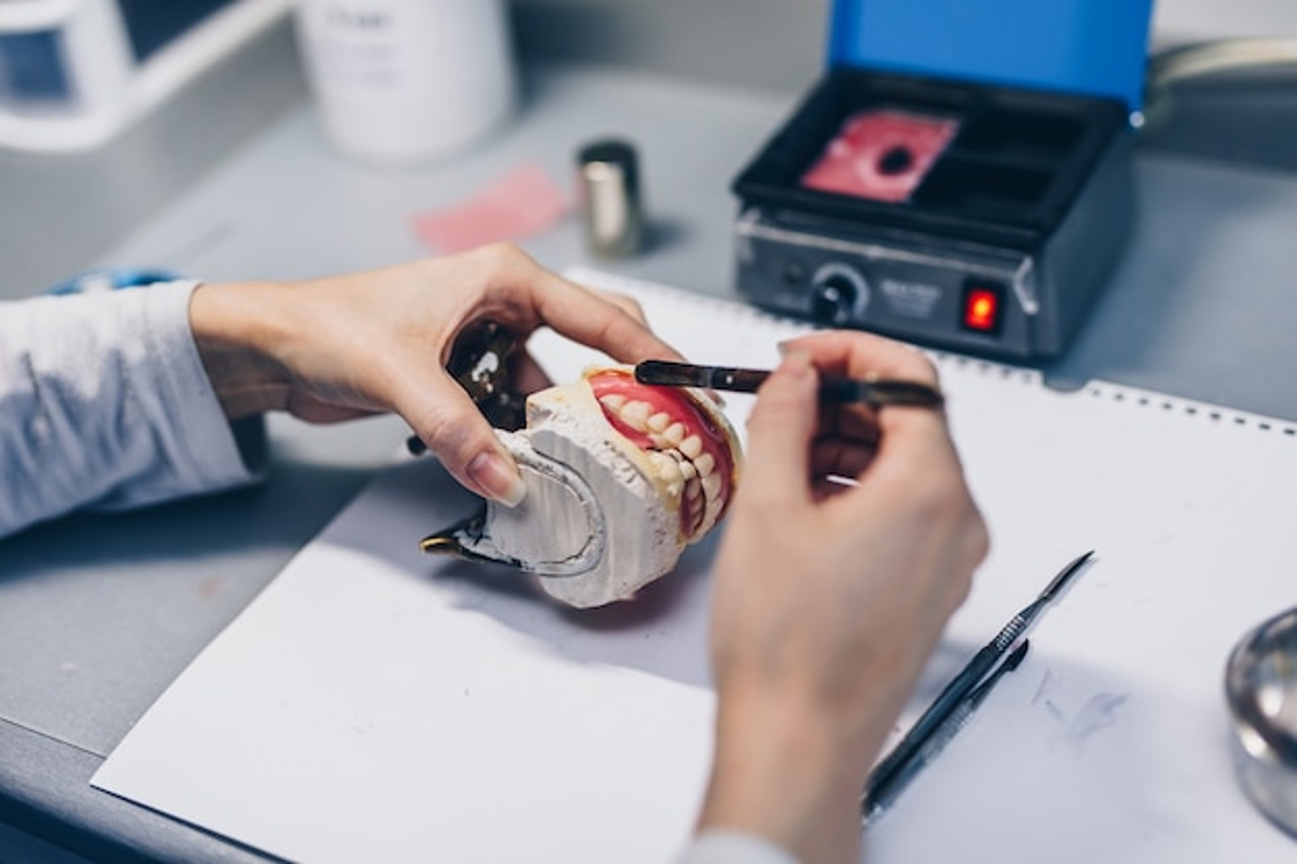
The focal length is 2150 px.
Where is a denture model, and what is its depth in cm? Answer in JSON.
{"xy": [608, 487], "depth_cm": 68.9}
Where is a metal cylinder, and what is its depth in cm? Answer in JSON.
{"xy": [612, 197], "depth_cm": 89.5}
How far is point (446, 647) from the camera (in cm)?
72.3
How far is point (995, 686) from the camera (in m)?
0.688
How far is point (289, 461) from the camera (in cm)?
82.2
